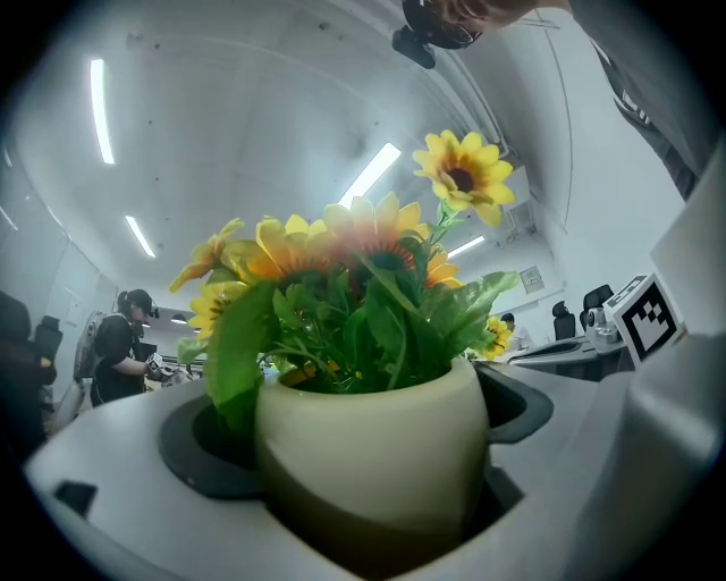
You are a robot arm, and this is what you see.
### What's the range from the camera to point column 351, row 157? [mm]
Around 2036 millimetres.

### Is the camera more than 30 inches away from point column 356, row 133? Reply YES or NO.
YES.

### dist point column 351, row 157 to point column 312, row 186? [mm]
That's roughly 772 millimetres.

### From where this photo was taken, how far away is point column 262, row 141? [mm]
1602 millimetres or so.

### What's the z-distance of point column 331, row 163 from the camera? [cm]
210.3 centimetres or so.

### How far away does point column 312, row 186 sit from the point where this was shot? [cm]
Estimated at 241.8 centimetres.

